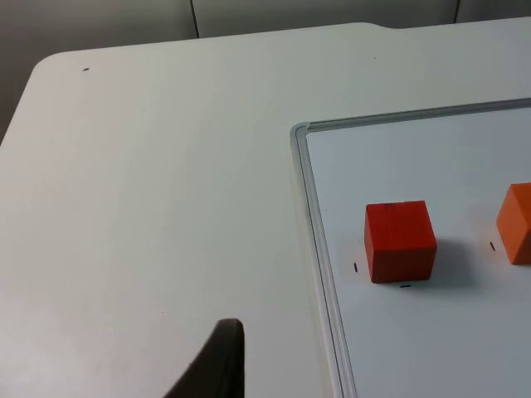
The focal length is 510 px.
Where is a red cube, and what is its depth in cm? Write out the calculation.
Pixel: (400, 240)
Endpoints: (398, 203), (403, 281)
Size in the image = √((403 - 398)² + (281 - 203)²) = 78 px
Real size ≈ 6.9 cm
Depth = focal length × real size / size in the image = 510 × 6.9 / 78 = 45.1 cm
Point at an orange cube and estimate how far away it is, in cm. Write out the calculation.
Pixel: (516, 223)
Endpoints: (513, 183), (513, 264)
Size in the image = 264 - 183 = 81 px
Real size ≈ 7.0 cm
Depth = focal length × real size / size in the image = 510 × 7.0 / 81 = 44.1 cm
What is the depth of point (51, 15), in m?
0.769
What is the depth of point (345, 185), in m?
0.530
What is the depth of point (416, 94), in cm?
62.7
